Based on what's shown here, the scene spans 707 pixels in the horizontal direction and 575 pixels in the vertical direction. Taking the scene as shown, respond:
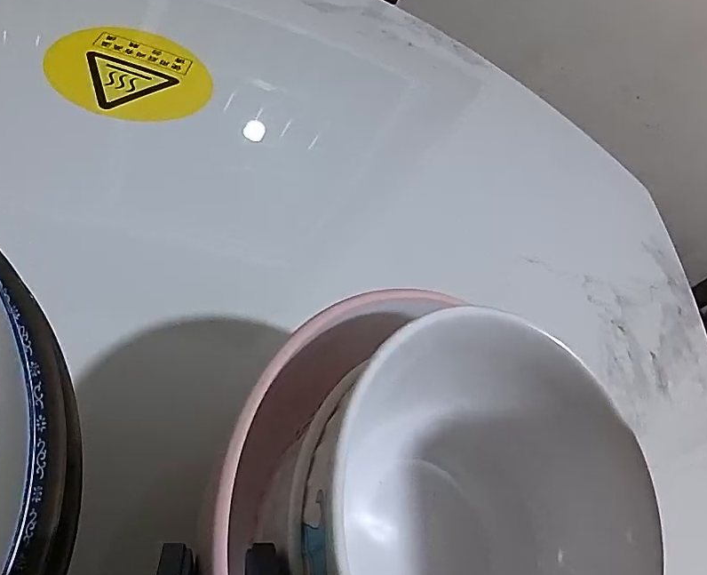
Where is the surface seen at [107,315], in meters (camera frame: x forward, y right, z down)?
(0.191, -0.092, 0.008)

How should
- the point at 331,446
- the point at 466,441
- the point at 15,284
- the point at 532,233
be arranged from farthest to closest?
the point at 532,233 → the point at 466,441 → the point at 15,284 → the point at 331,446

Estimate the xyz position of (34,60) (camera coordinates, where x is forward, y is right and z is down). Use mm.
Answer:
(248, -162, -137)

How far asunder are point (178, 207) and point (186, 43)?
0.494 feet

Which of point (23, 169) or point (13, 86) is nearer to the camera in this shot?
point (23, 169)

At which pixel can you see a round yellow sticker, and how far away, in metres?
[127,74], 0.276 metres

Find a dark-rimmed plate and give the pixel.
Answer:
(63, 440)

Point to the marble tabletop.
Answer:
(361, 190)

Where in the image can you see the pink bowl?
(228, 501)

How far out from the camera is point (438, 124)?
43.0 centimetres

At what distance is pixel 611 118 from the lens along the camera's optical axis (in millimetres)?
1382

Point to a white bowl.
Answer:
(487, 511)

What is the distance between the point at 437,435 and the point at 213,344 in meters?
0.096

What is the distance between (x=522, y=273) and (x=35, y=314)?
0.313m

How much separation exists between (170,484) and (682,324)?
0.599 meters

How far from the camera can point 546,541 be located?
0.156 m

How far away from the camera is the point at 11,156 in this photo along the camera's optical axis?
0.677ft

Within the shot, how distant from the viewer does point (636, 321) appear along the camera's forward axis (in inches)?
18.34

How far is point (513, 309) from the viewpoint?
342 mm

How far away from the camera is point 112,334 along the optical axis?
0.616ft

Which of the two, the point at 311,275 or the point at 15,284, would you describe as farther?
the point at 311,275

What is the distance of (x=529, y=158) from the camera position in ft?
1.662
